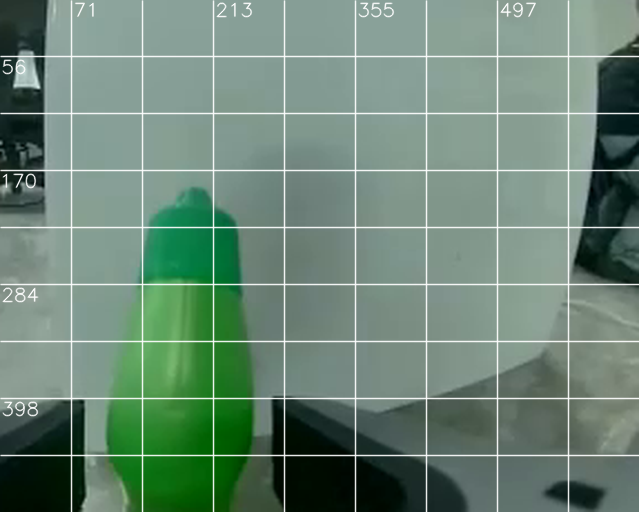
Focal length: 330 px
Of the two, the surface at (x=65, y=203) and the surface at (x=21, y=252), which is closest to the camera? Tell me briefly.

Looks like the surface at (x=65, y=203).

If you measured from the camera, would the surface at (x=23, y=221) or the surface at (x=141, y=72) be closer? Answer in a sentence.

The nearer one is the surface at (x=141, y=72).

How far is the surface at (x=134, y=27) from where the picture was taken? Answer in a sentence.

The depth is 15.9 centimeters.

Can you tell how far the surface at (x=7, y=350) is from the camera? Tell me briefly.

Maybe 28.0 centimeters.

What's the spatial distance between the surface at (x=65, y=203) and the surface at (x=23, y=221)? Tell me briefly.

About 107.2 centimeters apart.

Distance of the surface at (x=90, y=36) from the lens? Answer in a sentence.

I'd say 14.7 centimeters.

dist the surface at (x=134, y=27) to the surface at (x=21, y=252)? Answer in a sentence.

The distance is about 74.4 centimeters.

